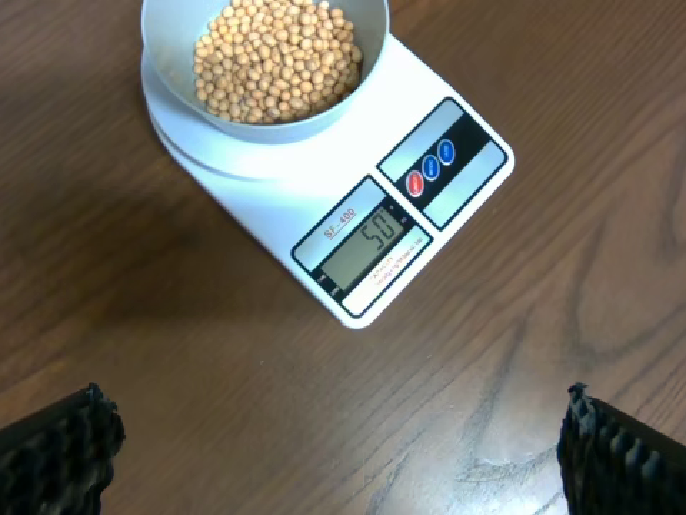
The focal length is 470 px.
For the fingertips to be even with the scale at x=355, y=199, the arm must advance 189 millimeters.
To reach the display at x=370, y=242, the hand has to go right.
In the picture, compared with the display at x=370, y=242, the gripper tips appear lower.
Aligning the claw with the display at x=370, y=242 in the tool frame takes 16 millimeters right and 39 millimeters down.
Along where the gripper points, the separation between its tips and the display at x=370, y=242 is 176 millimeters.
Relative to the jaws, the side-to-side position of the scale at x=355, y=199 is 7 millimeters right.
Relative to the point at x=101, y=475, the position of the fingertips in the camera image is higher.
